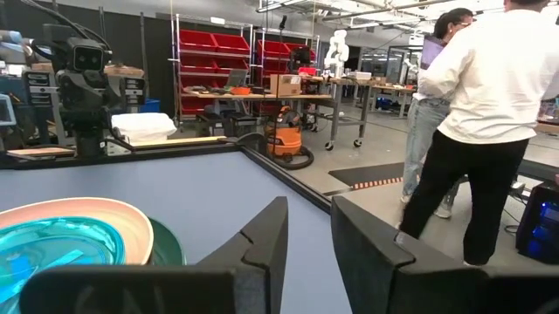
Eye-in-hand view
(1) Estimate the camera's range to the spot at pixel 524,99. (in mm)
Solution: It's about 1227 millimetres away.
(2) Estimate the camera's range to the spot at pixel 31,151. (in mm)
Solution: It's about 680 millimetres away.
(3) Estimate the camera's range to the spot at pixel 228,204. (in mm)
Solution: It's about 502 millimetres away.
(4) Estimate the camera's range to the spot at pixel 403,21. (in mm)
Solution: It's about 5113 millimetres away.
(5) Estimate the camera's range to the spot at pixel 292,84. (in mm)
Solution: It's about 3365 millimetres away.
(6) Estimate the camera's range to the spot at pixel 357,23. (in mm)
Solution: It's about 5344 millimetres away.
